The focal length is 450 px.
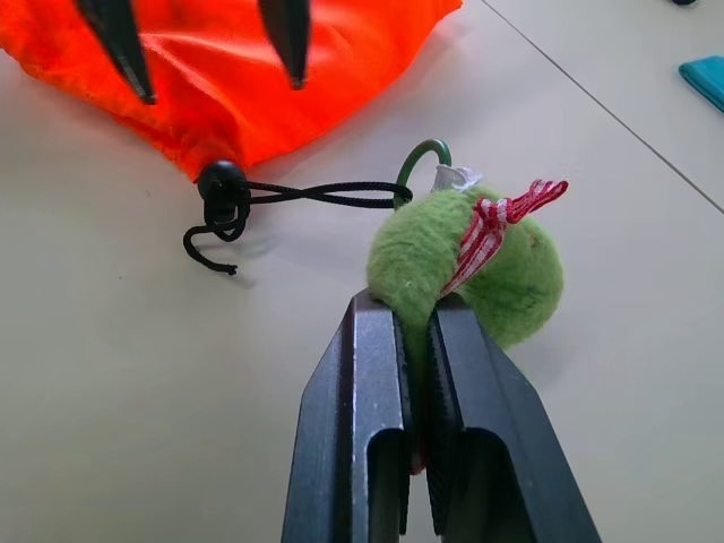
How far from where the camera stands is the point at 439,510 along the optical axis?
0.222 feet

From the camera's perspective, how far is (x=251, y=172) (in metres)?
0.183

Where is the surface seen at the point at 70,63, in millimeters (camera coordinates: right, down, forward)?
(-112, -82, 173)

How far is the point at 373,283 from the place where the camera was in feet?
0.267

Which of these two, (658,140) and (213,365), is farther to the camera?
(658,140)

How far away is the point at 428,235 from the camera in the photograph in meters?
0.083

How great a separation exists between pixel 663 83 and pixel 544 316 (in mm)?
256

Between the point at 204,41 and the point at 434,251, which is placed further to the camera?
the point at 204,41

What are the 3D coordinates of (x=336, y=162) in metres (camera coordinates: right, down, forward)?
(-0.009, -0.047, 0.193)

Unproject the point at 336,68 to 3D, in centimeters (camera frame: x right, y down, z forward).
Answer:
(-0.9, -9.5, 20.6)

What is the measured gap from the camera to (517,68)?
26.1 cm

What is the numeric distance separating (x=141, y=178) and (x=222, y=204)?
4.1cm

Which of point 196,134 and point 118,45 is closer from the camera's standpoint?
point 118,45

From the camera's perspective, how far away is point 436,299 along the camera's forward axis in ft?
0.259

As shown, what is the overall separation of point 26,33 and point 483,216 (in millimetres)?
194

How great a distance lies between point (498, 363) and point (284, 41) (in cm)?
11.9

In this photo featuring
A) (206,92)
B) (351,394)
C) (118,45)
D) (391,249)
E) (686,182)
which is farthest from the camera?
(686,182)

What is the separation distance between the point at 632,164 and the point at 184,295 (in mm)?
225

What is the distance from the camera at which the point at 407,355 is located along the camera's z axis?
2.95 inches

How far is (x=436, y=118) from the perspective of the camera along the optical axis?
222mm

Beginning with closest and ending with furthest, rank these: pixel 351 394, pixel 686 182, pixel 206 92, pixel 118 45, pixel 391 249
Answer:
pixel 351 394
pixel 391 249
pixel 118 45
pixel 206 92
pixel 686 182

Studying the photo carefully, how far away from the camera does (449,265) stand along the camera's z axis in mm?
82

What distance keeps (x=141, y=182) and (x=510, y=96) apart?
19.3cm
